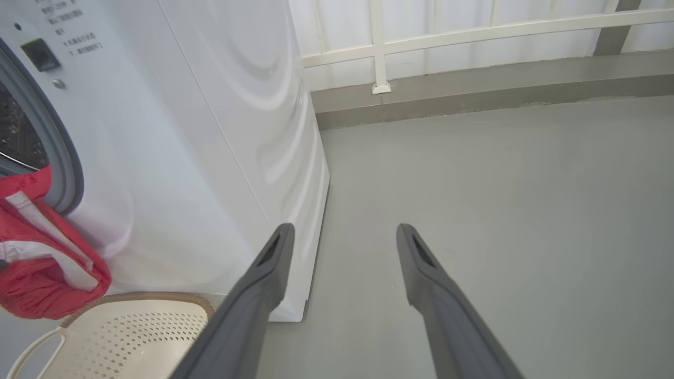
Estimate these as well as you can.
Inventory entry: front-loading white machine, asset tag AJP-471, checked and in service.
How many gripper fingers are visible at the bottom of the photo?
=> Two fingers
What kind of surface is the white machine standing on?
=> A smooth grey floor
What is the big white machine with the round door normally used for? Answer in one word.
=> Laundry
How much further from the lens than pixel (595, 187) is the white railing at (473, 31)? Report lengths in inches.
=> With pixel (595, 187) set to zero depth, the white railing at (473, 31) sits at 12.9in.
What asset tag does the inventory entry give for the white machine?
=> The asset tag given for the white machine is AJP-471.
